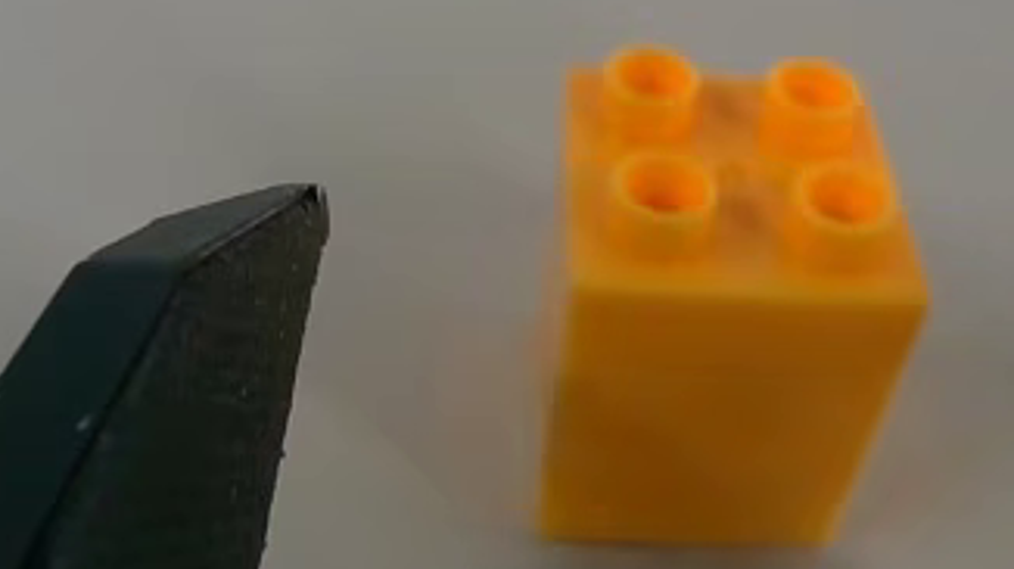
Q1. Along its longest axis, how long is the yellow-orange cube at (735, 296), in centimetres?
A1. Approx. 4.8 centimetres.

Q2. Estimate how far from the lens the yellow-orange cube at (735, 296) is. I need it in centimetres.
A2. Approx. 10.4 centimetres.

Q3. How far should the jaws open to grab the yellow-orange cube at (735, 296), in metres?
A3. Approx. 0.031 metres.

